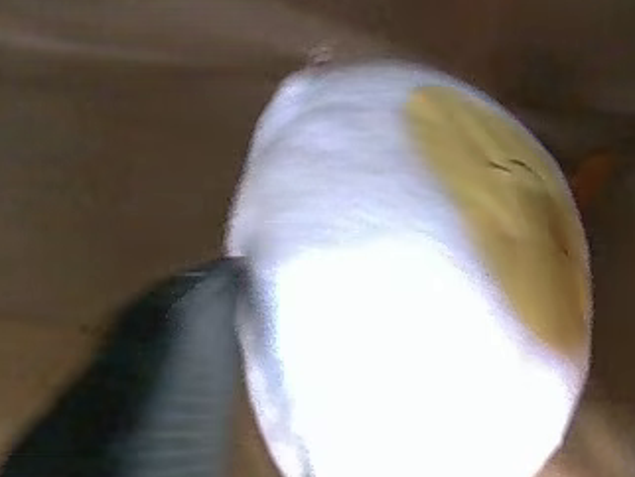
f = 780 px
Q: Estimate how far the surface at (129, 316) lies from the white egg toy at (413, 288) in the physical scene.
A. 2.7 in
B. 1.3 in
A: B. 1.3 in
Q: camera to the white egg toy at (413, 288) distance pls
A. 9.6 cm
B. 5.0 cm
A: A. 9.6 cm
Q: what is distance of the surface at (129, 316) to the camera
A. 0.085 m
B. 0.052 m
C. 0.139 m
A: A. 0.085 m
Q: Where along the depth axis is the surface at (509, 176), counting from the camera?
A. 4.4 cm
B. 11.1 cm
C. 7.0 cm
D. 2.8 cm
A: B. 11.1 cm
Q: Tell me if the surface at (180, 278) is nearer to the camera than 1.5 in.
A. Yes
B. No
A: B. No
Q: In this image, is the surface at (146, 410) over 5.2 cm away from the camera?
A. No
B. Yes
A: B. Yes
